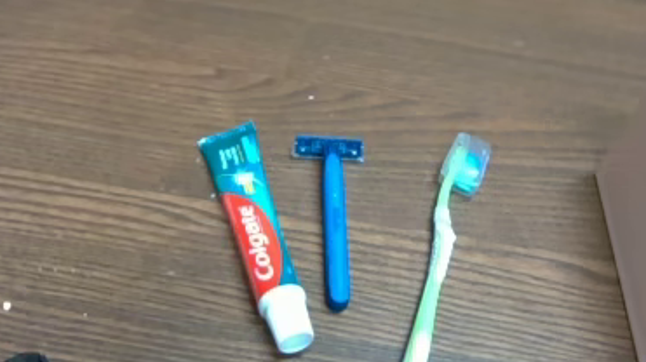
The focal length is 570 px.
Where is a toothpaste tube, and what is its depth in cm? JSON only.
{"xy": [230, 148], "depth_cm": 31.8}
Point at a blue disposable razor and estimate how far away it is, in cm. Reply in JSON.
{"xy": [335, 148], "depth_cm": 33.2}
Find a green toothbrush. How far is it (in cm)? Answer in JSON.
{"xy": [469, 154], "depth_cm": 34.4}
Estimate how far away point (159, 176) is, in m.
0.31
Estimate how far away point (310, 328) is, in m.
0.24
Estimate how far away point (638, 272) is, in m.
0.28
